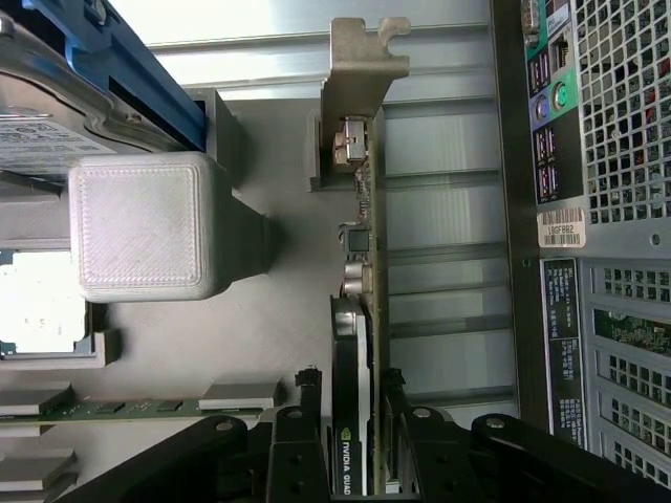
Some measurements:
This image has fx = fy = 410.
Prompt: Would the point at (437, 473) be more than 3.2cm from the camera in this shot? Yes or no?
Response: Yes.

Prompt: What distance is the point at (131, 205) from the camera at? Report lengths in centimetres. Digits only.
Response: 8

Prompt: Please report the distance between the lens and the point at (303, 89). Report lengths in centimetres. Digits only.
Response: 22

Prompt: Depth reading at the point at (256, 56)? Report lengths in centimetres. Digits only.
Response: 22

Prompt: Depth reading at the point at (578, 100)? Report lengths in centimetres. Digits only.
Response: 17

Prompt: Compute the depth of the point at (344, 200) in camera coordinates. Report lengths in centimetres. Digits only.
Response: 22

